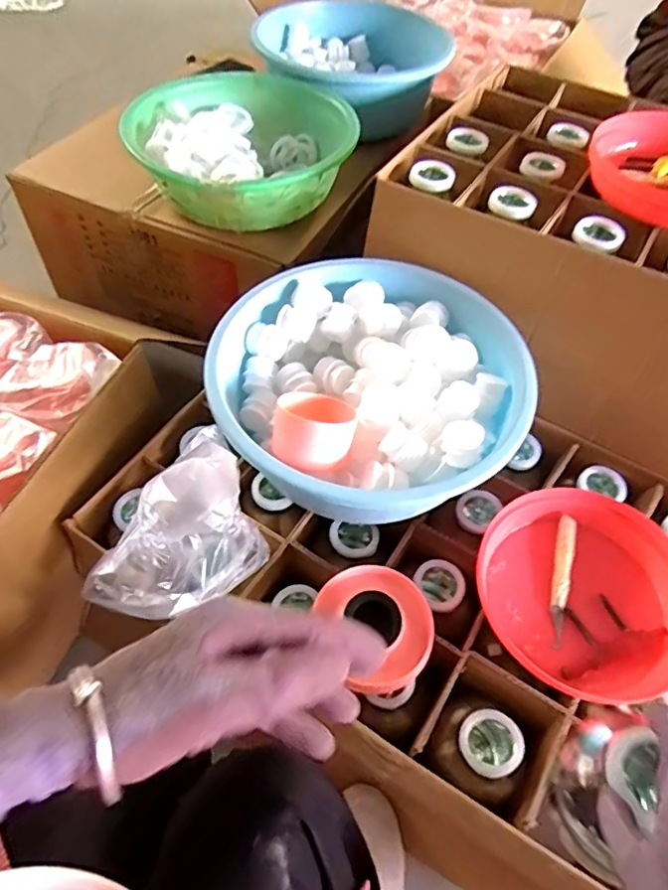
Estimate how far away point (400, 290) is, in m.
0.650
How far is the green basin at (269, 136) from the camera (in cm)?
93.7
